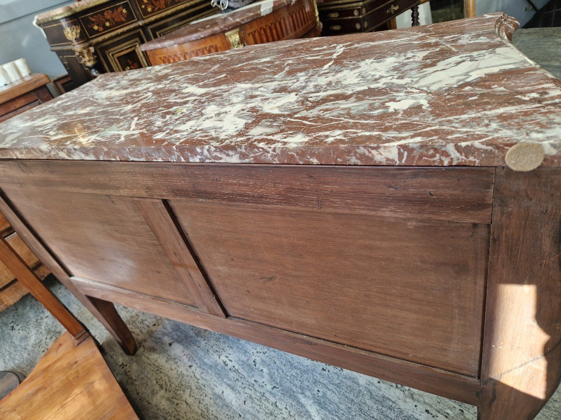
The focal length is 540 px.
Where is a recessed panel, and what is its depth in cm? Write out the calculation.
Position in the image: (348, 276)
Opposite edges: (189, 238), (480, 307)
Size in pixels = sqrt((480 - 189)^2 + (307 - 238)^2) = 299 px
Real size ≈ 51.6 cm
Distance = focal length * real size / size in pixels = 540 * 51.6 / 299 = 93.2 cm
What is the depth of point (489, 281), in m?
0.795
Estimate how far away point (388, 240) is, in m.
0.840
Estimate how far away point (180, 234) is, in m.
1.059
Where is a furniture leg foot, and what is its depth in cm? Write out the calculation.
Position in the image: (112, 322)
Opposite edges: (84, 295), (135, 352)
Size in pixels = sqrt((135 - 84)^2 + (352 - 295)^2) = 76 px
Real size ≈ 23.3 cm
Distance = focal length * real size / size in pixels = 540 * 23.3 / 76 = 165.6 cm
